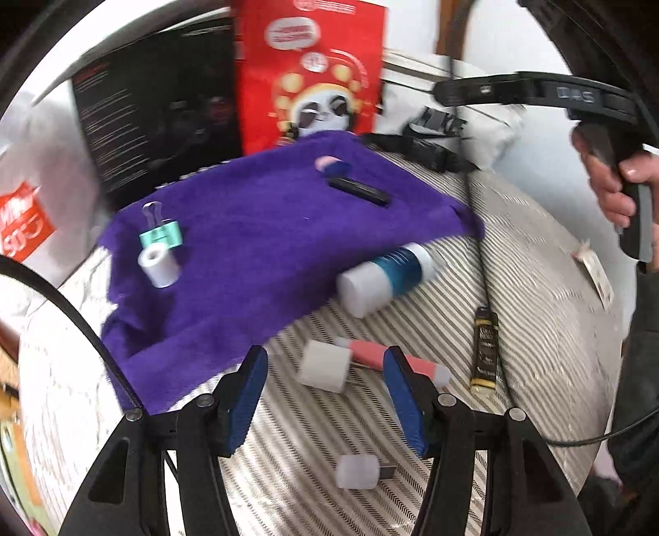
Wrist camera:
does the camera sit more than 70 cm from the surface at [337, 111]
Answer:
no
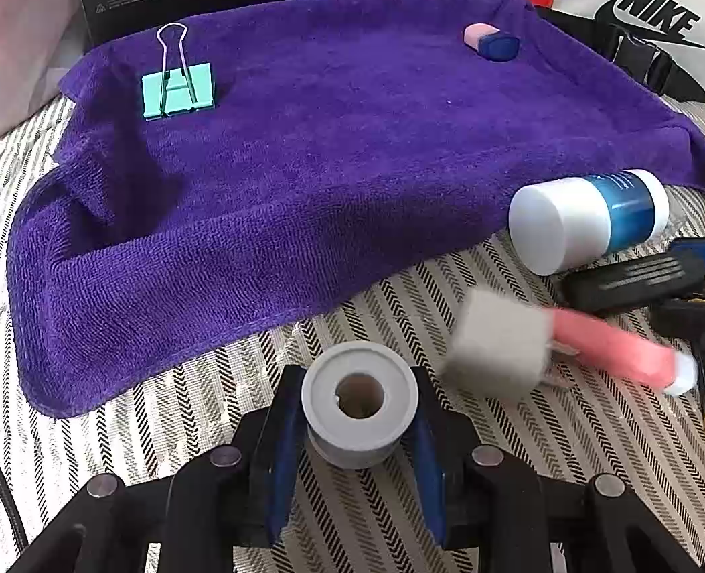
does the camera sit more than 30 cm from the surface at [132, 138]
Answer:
no
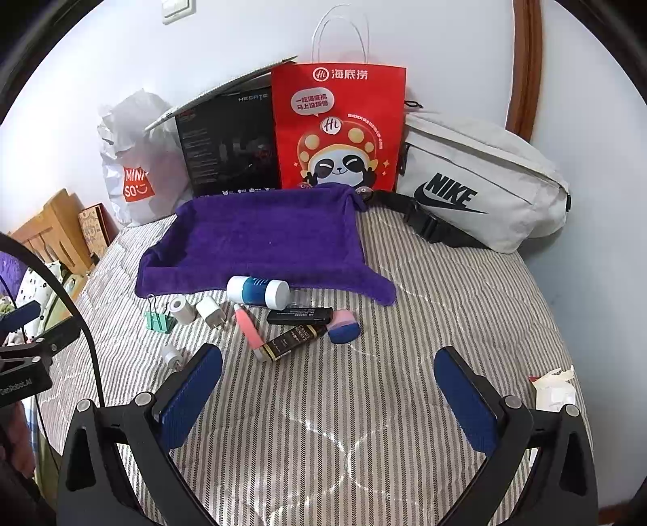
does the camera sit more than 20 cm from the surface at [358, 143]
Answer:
yes
